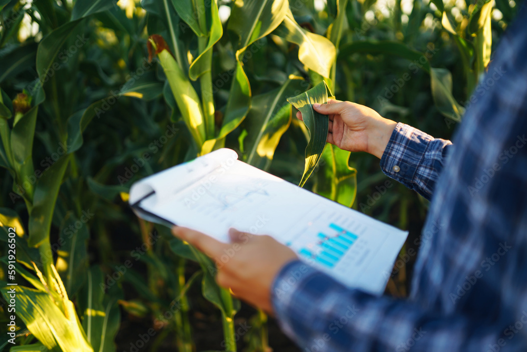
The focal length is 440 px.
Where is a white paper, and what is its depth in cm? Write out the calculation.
Pixel: (275, 216)
Edge pixels: (134, 184), (395, 258)
Apparent size = √((395 - 134)² + (258 - 184)²) = 271 px
True size ≈ 27.4 cm
Depth = focal length × true size / apparent size = 440 × 27.4 / 271 = 44.5 cm
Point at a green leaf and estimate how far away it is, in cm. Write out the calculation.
Pixel: (313, 124)
Edge pixels: (303, 186), (316, 84)
Apparent size = √((316 - 303)² + (186 - 84)²) = 103 px
True size ≈ 13.1 cm
Depth = focal length × true size / apparent size = 440 × 13.1 / 103 = 56.0 cm
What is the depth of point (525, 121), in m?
0.314
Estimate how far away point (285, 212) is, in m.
0.461
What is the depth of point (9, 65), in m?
0.735
